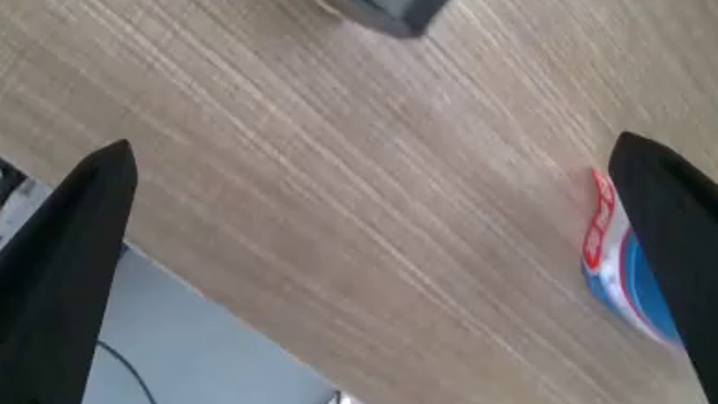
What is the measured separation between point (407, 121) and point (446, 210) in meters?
0.04

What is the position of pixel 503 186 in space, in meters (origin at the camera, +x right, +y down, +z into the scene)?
(0.060, -0.007, 0.257)

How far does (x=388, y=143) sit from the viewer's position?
9.48 inches

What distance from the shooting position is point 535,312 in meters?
0.28

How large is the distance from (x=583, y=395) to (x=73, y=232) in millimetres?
281

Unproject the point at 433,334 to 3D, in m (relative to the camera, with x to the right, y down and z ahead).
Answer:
(0.033, 0.060, 0.277)

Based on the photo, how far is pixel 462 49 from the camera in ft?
0.77

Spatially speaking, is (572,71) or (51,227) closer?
(51,227)

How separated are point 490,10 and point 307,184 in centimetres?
9.6

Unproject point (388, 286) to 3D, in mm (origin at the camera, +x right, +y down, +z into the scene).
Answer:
(12, 36, 263)

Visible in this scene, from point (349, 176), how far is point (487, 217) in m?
0.06

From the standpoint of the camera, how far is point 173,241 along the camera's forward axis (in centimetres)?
23.6

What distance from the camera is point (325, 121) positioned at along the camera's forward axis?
0.23m

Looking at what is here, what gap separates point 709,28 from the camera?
25.0 cm

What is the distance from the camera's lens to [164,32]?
0.21 m

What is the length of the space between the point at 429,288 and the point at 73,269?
0.20 meters

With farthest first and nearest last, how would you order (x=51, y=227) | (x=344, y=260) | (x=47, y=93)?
1. (x=344, y=260)
2. (x=47, y=93)
3. (x=51, y=227)

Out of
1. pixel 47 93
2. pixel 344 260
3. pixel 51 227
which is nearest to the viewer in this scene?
pixel 51 227

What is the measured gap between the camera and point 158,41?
0.694ft

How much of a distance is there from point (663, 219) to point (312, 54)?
147 millimetres

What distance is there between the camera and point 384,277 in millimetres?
261

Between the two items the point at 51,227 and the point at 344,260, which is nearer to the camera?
the point at 51,227
